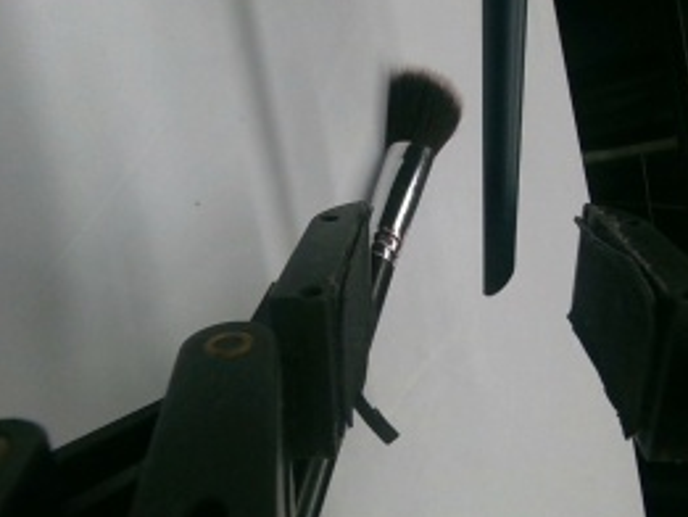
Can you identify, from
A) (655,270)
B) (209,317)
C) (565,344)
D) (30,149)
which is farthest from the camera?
(565,344)

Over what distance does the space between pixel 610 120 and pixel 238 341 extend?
5.789 ft

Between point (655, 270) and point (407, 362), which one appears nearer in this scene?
point (655, 270)

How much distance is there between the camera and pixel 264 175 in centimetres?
14.3

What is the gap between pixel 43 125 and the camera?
0.338ft

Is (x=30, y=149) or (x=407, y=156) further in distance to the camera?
(x=407, y=156)

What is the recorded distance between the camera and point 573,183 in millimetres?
388

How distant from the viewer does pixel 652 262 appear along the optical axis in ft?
0.233

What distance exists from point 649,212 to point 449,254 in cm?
157.5

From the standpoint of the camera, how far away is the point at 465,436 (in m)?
0.210

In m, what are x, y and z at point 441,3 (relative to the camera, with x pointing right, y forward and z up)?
(0.042, 0.240, 0.110)

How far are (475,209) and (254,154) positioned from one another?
12.8 cm

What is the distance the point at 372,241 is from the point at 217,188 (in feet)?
0.159

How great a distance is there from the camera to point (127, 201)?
114 mm

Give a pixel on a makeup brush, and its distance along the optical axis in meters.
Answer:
(409, 164), 0.177 meters

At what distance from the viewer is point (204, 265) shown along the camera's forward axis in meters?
0.126

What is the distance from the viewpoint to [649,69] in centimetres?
153.5

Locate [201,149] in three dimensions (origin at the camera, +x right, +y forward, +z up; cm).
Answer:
(-3.0, 12.9, 2.4)

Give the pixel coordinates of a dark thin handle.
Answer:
[504,106]
